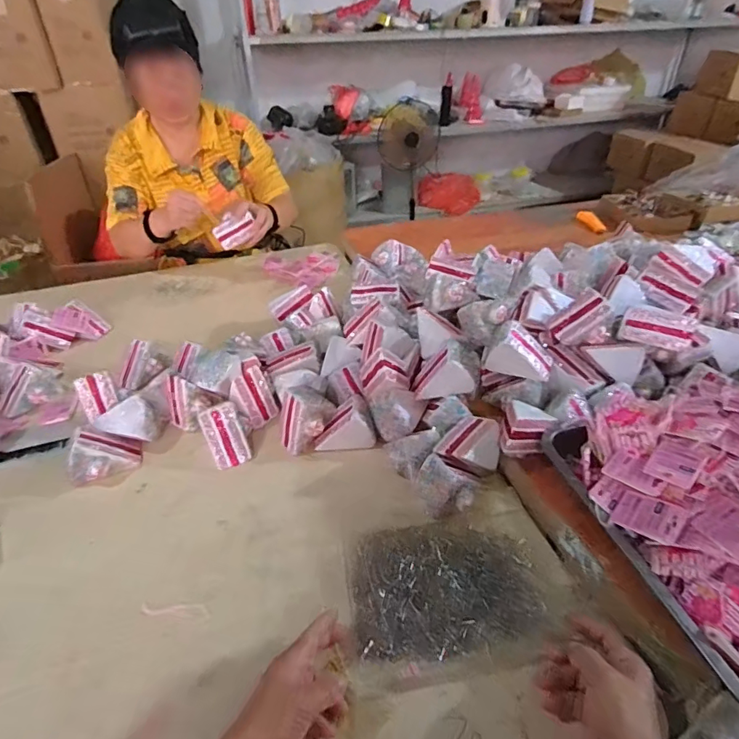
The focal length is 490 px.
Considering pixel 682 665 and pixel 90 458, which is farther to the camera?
pixel 90 458

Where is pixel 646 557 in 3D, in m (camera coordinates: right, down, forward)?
(0.282, 0.191, 0.497)

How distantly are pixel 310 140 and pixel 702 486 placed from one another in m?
2.588

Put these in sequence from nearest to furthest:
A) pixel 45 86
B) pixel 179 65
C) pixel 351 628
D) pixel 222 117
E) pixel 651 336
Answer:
pixel 351 628 < pixel 651 336 < pixel 179 65 < pixel 222 117 < pixel 45 86

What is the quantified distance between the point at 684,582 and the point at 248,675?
1.457 feet

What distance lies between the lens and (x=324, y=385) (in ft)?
2.594

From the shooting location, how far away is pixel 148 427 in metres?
0.735

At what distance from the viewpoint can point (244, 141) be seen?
1.312 metres

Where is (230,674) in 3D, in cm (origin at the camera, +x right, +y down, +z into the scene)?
(-14.1, 30.9, 49.4)

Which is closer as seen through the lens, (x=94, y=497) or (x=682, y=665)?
(x=682, y=665)

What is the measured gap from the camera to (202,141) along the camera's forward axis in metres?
1.287

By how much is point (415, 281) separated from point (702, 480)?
61.8 centimetres

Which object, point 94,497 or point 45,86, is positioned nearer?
point 94,497

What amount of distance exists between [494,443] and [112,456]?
1.780ft

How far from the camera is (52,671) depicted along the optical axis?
1.662 ft

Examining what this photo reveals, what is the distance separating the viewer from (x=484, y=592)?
21.16 inches

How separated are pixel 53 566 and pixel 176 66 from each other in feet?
3.558

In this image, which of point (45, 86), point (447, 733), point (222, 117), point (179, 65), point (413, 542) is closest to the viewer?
point (447, 733)

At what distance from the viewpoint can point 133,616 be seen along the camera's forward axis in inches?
21.62

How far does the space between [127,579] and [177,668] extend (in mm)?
134

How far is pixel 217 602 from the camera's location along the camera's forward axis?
1.818ft

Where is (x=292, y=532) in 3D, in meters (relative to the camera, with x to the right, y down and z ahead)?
(-0.097, 0.206, 0.615)

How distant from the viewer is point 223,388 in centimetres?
75.8
